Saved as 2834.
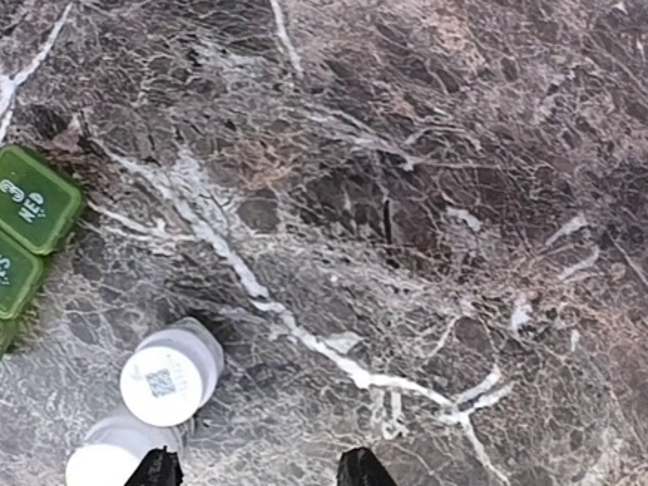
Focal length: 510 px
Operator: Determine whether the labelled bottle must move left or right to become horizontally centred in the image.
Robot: Right
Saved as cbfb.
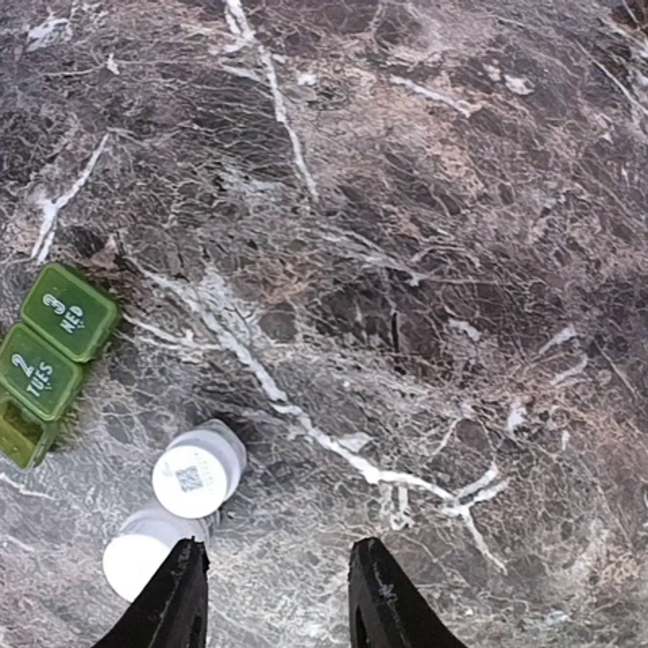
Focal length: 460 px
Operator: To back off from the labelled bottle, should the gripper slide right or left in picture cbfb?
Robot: Right
